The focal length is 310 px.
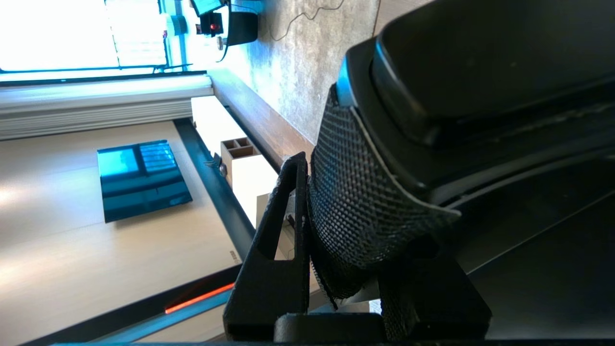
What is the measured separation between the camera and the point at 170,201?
2.90m

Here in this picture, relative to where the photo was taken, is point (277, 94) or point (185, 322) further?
point (277, 94)

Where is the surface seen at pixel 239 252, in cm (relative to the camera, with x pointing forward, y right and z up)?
(259.9, -56.2, -64.2)

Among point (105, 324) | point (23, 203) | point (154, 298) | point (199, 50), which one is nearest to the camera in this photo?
point (105, 324)

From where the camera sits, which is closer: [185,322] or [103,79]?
[185,322]

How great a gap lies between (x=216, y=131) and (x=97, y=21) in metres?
2.07

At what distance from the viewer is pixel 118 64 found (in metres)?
3.96

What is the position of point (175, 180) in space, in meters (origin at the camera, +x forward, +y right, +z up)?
(3.137, -1.330, -0.055)

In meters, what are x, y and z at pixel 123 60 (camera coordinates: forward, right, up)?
(3.988, -2.376, 1.484)

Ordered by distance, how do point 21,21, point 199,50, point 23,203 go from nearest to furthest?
1. point 23,203
2. point 21,21
3. point 199,50

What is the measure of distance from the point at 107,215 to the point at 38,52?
7.625 ft

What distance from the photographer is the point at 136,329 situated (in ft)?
6.61

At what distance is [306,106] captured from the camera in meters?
2.39

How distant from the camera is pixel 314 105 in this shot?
2.28m

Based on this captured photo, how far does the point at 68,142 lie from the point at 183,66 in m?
1.97

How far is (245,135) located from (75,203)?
5.475ft

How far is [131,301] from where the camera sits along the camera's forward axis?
84.68 inches

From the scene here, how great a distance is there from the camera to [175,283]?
7.584 ft

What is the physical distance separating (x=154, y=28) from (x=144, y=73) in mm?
613

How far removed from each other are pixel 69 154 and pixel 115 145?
43.7cm

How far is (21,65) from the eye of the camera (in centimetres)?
345.6

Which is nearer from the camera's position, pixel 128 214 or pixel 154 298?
pixel 154 298

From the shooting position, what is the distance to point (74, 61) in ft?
12.11
